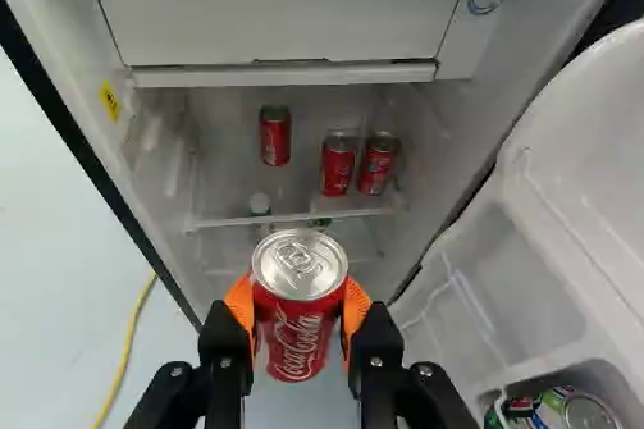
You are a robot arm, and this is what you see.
What's the as-the-crow-flies distance from the red drink can near (339, 145) to the small fridge near (524, 246) in mm? Just the number.
299
Find which of the small fridge and the red drink can near (339, 145) lies farther from the camera.
red drink can
Length of the red drink can near (339, 145) (longest side) in mm? Just the number.
105
Is the red drink can near (339, 145) more than 81 mm wide, edge to edge? Write 1 for yes and 0 for no.
0
